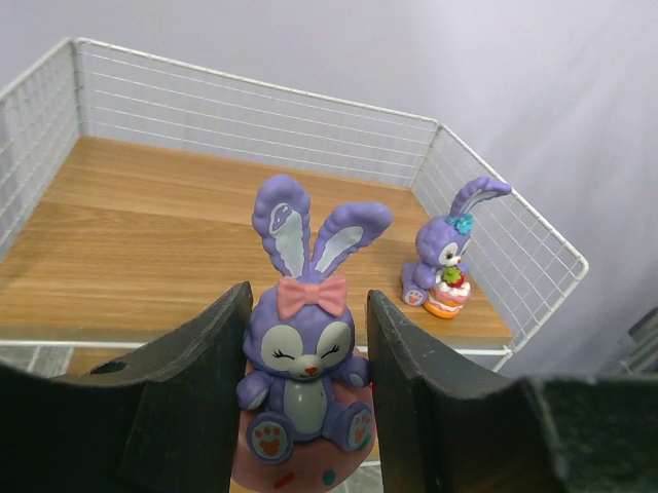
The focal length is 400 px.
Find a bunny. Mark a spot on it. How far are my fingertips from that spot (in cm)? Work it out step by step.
Where the fingertips would meet: pixel (311, 297), depth: about 14.9 cm
Bunny: pixel (444, 236), depth: about 23.5 cm
Forward = object depth - fingertip depth = 23.5 - 14.9 = 8.6 cm
Right of the fingertips: about 7.4 cm
Down from the fingertips: about -2.5 cm
Distance = sqrt(forward^2 + right^2 + down^2) = sqrt(8.6^2 + 7.4^2 + (-2.5)^2) = 11.6 cm
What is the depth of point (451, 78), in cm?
47.9
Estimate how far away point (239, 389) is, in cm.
11.9
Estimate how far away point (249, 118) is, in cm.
32.9
